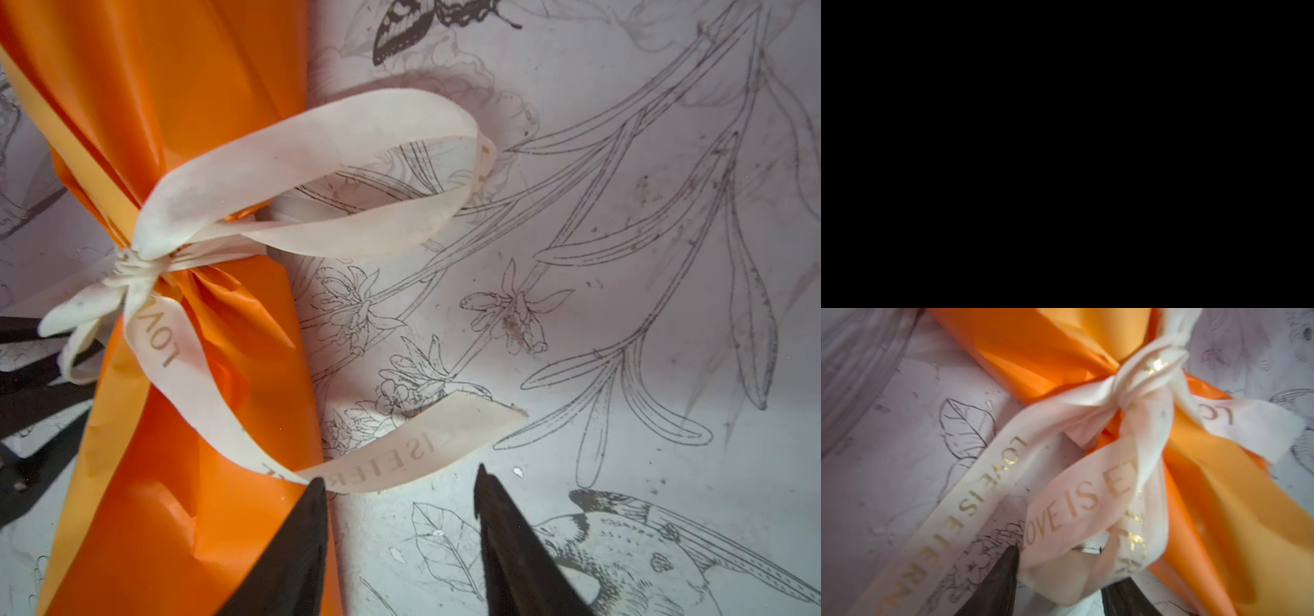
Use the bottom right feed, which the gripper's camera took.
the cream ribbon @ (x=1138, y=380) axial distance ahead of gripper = 0.9 cm
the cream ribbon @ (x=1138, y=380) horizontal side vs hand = right
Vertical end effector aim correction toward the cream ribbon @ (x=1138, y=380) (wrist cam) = up
